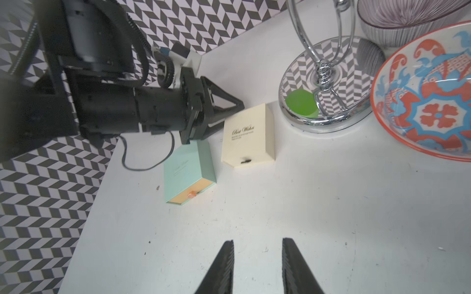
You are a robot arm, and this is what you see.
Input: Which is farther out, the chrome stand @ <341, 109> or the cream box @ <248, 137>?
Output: the cream box
